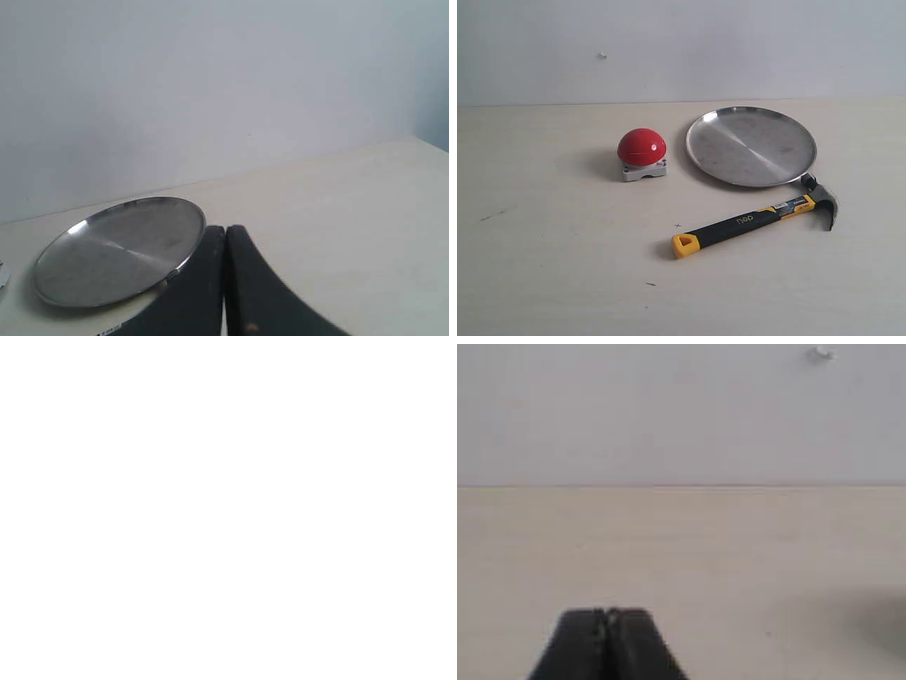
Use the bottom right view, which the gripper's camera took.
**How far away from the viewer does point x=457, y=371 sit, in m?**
Roughly 0.644m.

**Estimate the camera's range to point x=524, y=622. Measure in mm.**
Maybe 513mm.

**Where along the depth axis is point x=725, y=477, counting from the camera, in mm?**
710mm, roughly.

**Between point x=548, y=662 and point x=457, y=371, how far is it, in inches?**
Around 23.3in, point to point.

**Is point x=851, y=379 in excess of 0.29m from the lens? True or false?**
true

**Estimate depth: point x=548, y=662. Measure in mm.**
The depth is 97mm.

